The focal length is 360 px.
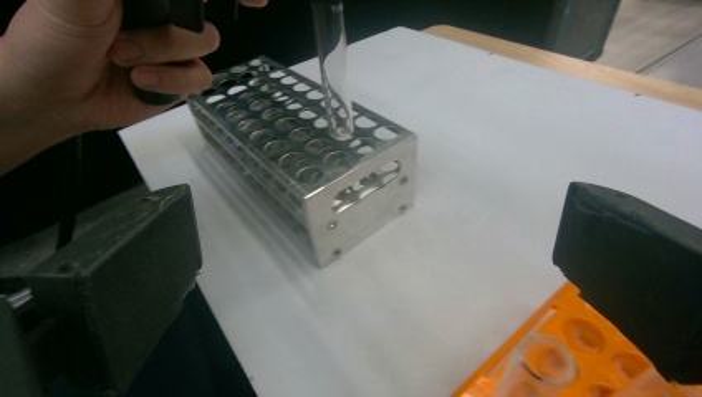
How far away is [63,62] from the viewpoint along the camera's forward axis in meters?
0.185

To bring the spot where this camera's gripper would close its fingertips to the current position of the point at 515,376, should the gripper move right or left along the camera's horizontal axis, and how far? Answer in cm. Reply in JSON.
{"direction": "right", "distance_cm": 6.5}

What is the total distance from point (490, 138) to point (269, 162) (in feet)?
0.788

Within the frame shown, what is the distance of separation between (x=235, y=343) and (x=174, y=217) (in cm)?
18.9

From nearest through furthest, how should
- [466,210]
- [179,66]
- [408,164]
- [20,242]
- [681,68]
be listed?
[179,66], [408,164], [466,210], [20,242], [681,68]

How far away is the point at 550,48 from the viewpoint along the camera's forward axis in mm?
1460

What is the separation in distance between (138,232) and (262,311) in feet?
0.665

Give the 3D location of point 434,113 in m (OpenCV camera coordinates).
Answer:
(0.100, -0.102, 0.424)

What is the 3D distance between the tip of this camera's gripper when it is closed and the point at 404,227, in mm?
189

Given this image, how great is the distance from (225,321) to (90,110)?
0.530 feet

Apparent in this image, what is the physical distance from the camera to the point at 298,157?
0.262 metres

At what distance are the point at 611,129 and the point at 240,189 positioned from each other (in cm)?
38.2

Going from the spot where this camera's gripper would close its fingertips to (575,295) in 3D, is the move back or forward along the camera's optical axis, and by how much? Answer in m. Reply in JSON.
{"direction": "forward", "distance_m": 0.074}

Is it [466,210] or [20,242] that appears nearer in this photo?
[466,210]

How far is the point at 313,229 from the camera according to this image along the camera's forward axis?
0.247 m

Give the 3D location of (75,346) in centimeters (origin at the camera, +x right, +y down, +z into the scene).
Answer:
(-4.2, 2.3, 5.5)

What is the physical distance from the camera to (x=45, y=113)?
0.211 metres

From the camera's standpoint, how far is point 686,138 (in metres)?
0.347

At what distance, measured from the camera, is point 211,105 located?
1.103ft

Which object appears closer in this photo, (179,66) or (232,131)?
(179,66)

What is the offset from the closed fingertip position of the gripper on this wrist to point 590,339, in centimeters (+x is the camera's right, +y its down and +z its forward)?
(10.7, 6.0, 5.9)

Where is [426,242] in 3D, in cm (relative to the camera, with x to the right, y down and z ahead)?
(6.1, 3.4, 28.4)

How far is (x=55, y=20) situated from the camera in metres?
0.170

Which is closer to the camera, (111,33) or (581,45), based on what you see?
(111,33)

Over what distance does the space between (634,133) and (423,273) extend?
0.924 feet

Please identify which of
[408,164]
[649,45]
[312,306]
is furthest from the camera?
[649,45]

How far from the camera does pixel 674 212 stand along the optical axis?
28.0cm
